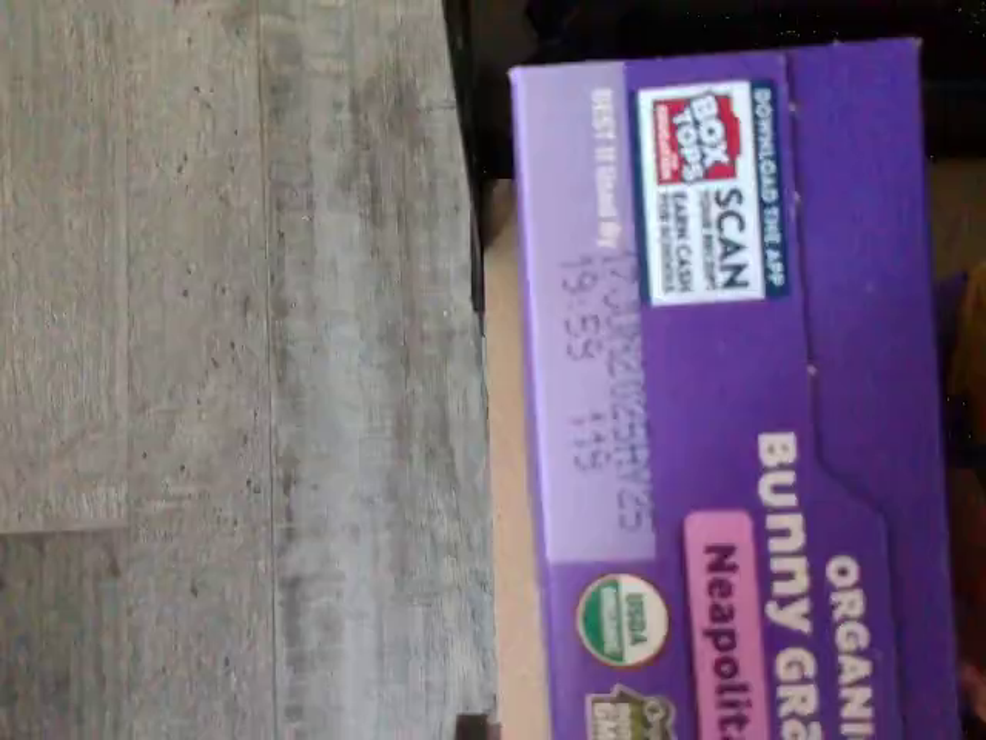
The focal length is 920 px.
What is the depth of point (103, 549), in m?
0.369
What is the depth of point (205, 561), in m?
0.370
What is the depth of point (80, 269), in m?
0.381
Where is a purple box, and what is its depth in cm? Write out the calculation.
Pixel: (734, 432)
Opposite edges: (529, 413), (935, 389)
Size in pixels = sqrt((935 - 529)**2 + (413 - 389)**2) = 407 px
Real size ~ 4.4 cm
Distance = focal length * real size / size in pixels = 920 * 4.4 / 407 = 9.9 cm
